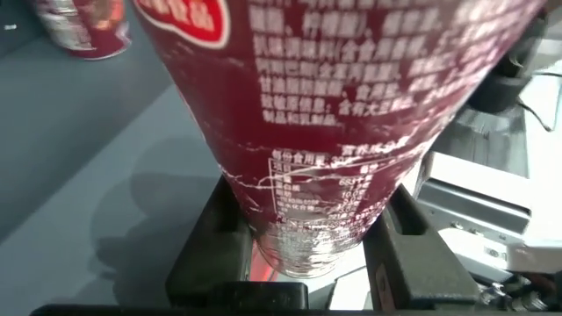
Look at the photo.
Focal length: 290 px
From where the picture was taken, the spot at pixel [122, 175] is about 8.6 in away.
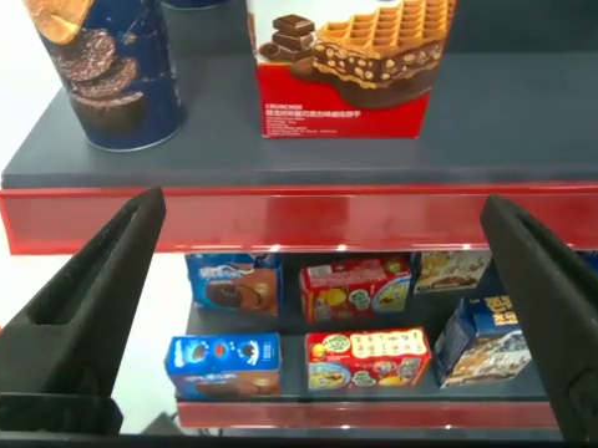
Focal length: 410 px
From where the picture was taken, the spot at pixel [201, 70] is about 12.4 in away.
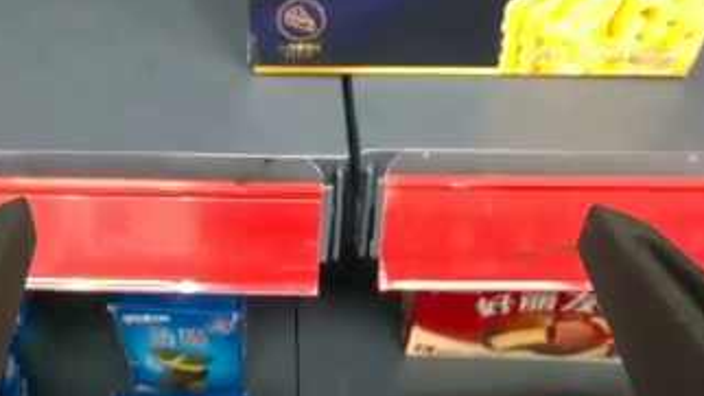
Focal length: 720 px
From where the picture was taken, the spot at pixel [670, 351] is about 4.0 in away.
